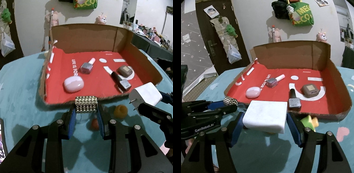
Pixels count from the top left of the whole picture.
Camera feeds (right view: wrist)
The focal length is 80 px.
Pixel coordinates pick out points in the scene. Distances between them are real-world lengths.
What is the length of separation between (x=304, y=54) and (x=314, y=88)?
0.571 ft

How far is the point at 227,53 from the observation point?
1087mm

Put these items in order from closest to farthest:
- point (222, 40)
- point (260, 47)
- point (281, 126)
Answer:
point (281, 126) < point (260, 47) < point (222, 40)

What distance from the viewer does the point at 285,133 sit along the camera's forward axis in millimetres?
164

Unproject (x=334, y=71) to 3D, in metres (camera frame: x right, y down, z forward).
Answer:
(0.228, -0.056, 0.208)

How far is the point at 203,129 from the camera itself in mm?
73

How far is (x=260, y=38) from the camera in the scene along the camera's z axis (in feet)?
4.193

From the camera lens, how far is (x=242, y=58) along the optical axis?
1.458 m

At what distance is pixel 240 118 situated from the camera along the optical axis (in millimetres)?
95

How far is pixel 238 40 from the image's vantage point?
1293 millimetres

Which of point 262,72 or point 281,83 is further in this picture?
point 262,72

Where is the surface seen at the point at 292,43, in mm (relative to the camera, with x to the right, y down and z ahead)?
(108, -184, 302)

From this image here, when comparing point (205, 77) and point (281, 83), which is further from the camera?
point (205, 77)

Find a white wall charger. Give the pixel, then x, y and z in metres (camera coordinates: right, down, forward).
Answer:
(265, 116), at (-0.002, 0.039, 0.100)

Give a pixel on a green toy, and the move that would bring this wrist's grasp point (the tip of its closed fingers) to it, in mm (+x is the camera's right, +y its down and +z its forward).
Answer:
(308, 122), offset (84, 25, 9)

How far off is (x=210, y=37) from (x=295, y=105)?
1.288 meters

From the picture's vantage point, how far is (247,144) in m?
0.155

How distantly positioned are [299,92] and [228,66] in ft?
4.031

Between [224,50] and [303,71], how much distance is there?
3.954ft
